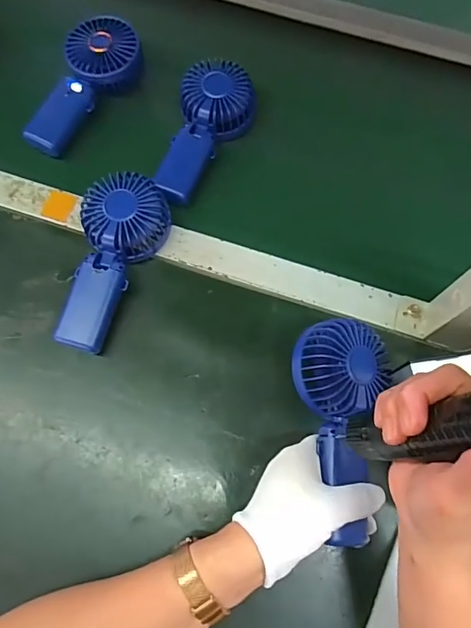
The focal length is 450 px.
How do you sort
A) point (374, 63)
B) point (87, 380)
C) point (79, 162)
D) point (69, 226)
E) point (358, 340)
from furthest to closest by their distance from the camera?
point (374, 63)
point (79, 162)
point (69, 226)
point (87, 380)
point (358, 340)

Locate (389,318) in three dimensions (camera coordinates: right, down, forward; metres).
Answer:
(0.155, 0.005, 0.451)

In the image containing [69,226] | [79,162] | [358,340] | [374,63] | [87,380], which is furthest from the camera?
[374,63]

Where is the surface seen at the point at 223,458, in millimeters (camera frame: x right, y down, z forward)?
(-11, 132, 408)

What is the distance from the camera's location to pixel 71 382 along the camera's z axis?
420 mm

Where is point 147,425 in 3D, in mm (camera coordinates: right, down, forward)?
(-81, 103, 414)

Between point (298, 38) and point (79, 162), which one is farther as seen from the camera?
point (298, 38)

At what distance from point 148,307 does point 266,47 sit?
40.7 cm

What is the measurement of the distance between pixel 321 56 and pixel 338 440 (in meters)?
0.512

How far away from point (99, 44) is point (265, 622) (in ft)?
2.003

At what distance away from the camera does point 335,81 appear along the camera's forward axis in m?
0.613

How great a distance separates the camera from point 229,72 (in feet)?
1.685

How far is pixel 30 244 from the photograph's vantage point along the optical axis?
1.528ft

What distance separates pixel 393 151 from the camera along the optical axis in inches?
24.62

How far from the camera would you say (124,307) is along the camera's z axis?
44.9cm

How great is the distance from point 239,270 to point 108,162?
0.219 meters

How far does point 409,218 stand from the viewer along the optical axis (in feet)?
2.100

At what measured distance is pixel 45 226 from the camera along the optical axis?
47.1 centimetres

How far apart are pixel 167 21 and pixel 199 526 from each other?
24.46 inches

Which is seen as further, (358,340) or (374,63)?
(374,63)

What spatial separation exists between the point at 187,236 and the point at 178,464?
22.8 centimetres

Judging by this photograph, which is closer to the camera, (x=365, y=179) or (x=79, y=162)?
(x=79, y=162)

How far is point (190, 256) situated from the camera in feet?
1.531
